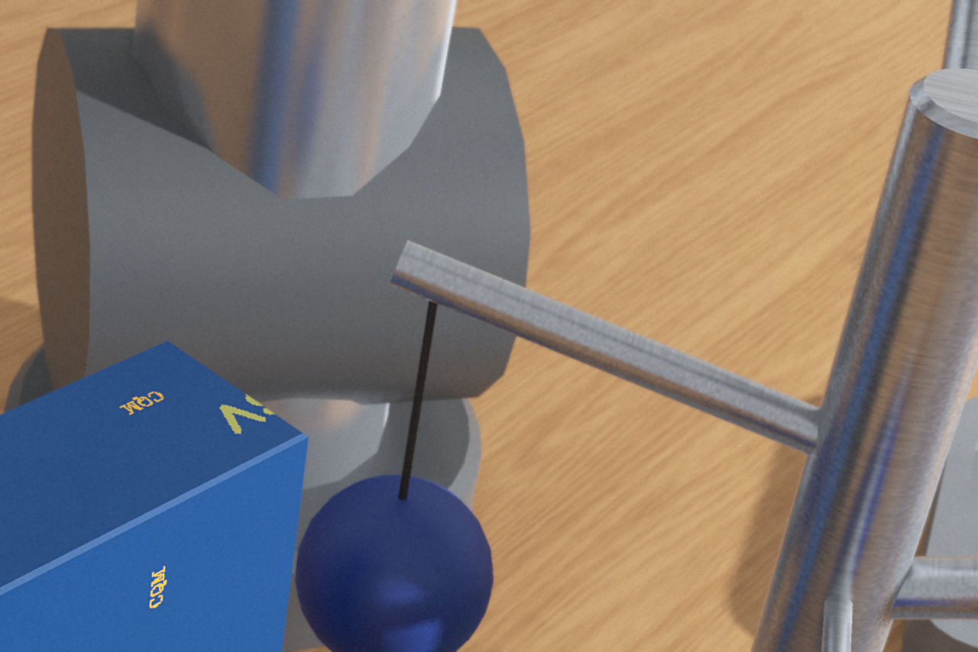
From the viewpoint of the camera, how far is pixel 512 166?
1.759 feet

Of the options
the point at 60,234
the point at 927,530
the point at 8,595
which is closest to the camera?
the point at 8,595

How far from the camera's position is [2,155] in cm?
76.4

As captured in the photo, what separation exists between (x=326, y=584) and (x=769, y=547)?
22.7 cm

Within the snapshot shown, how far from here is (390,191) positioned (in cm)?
52.5

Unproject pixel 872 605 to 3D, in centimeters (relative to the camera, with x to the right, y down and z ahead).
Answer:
(7.7, 5.6, 42.8)

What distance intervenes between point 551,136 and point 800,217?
0.103 m

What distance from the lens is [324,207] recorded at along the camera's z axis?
51.9 centimetres

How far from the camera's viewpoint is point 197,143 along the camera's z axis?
51.1 cm

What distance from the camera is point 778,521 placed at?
0.650m

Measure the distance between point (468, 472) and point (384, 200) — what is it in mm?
101

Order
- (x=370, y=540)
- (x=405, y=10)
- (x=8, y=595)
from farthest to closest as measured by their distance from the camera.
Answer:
(x=405, y=10) → (x=370, y=540) → (x=8, y=595)

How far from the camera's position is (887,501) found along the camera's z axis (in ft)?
1.354

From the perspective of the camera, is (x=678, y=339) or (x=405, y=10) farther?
(x=678, y=339)

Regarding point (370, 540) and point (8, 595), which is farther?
point (370, 540)

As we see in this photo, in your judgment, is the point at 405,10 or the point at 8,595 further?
the point at 405,10

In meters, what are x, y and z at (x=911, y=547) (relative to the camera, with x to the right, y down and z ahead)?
(0.084, 0.044, 0.424)

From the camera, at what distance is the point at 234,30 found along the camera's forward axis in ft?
1.614

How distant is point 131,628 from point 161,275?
0.495 feet

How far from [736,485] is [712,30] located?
335mm

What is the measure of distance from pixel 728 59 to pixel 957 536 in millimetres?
346

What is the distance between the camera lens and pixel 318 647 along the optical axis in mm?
568

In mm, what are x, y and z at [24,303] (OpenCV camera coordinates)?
(-150, -7, 689)
